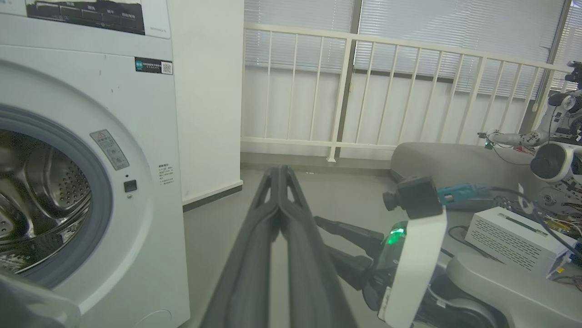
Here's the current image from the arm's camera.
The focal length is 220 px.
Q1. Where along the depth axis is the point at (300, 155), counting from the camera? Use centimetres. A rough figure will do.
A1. About 192 cm

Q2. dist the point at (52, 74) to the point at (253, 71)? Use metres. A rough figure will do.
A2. About 1.42 m

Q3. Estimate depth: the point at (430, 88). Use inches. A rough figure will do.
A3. About 63 in

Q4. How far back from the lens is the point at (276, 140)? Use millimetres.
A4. About 1796 mm

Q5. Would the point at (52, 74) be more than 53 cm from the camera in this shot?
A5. No

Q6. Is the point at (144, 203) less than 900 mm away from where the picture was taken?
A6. Yes

